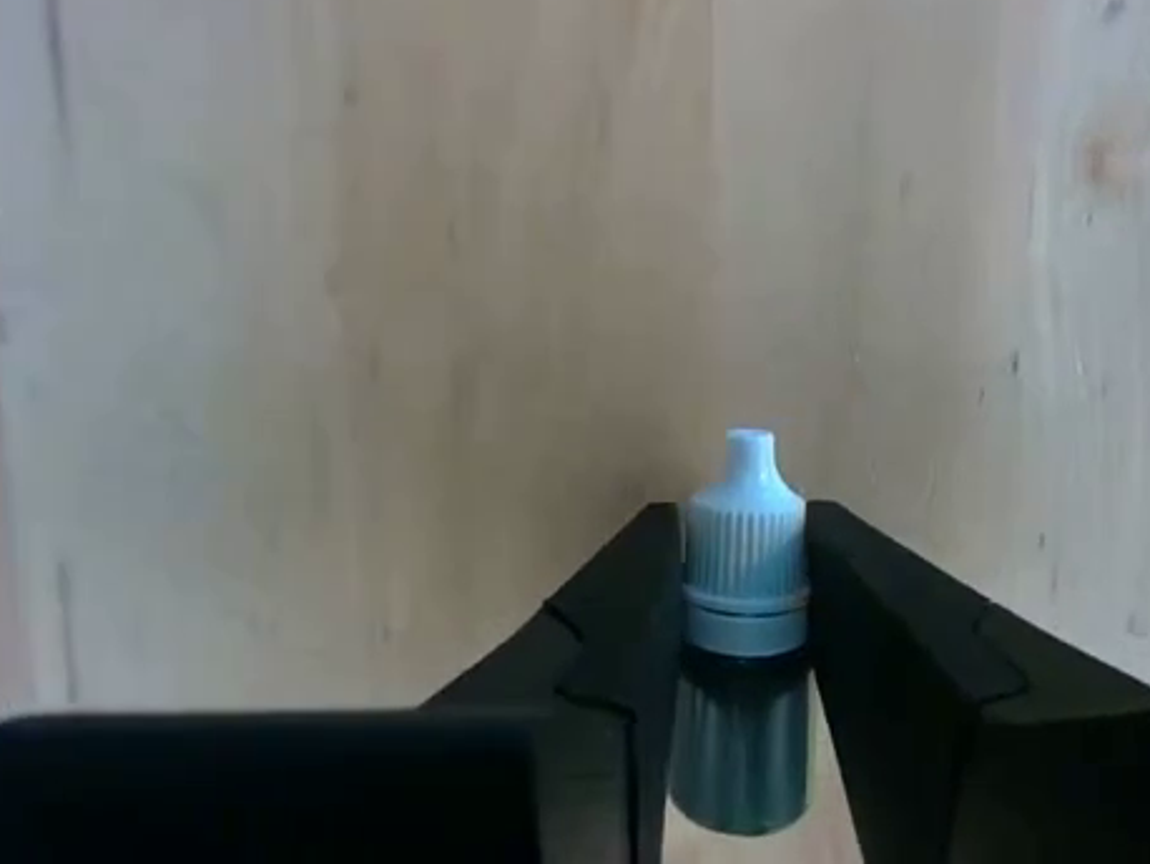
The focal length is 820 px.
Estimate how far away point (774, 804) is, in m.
0.097
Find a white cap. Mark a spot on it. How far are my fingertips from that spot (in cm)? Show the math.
Where the fingertips would meet: pixel (761, 546), depth ≈ 10.9 cm
White cap: pixel (744, 511), depth ≈ 9.4 cm
Ahead = object depth − fingertip depth = 9.4 − 10.9 = -1.5 cm
Right of the fingertips ≈ -0.3 cm
Down from the fingertips ≈ -0.7 cm
Straight-line distance = √(ahead² + right² + down²) = √((-1.5)² + (-0.3)² + (-0.7)²) = 1.7 cm
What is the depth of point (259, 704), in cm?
11.1
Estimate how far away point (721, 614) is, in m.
0.094
